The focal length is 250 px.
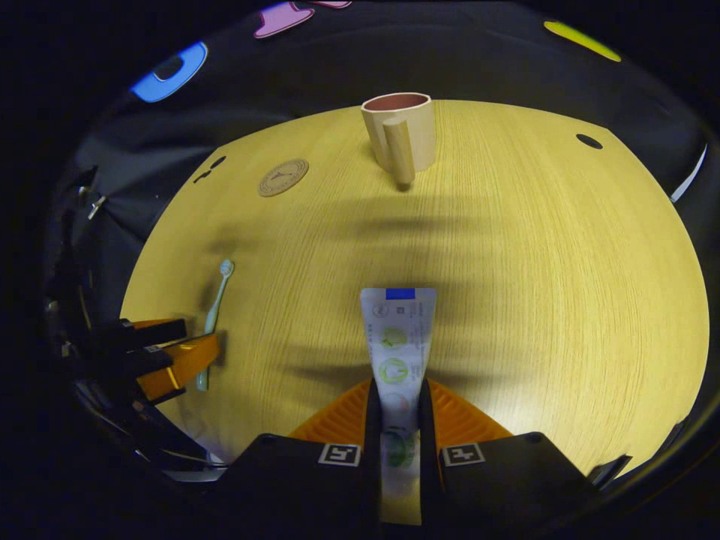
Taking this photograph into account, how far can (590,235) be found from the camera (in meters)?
0.16

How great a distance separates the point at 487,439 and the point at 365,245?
0.20 metres

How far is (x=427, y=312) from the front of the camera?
117 mm

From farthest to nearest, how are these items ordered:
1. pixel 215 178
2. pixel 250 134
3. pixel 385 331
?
pixel 250 134
pixel 215 178
pixel 385 331

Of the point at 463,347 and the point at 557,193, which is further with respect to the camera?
the point at 557,193

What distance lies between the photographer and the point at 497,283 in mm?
175

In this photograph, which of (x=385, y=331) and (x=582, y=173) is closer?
(x=385, y=331)

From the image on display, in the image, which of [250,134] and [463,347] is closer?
[463,347]

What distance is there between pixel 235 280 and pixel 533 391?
1.081 feet

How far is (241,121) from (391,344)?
74.6cm

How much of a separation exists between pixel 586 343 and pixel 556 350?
0.03 m

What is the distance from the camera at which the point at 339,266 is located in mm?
231

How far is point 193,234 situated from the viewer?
37.2cm

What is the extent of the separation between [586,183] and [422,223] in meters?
0.24

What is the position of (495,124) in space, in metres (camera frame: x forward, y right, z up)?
(0.287, 0.213, 0.286)

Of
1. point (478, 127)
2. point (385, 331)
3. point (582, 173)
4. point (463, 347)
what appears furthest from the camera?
point (478, 127)

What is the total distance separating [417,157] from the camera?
0.24 meters

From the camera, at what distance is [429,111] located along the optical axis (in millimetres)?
196

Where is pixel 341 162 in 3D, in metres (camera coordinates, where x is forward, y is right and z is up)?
(0.320, -0.032, 0.178)

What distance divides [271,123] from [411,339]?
70.9 cm

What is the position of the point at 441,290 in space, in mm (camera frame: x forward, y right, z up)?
(189, 66, -19)

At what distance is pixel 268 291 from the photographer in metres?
0.24

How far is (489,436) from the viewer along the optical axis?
0.06 meters
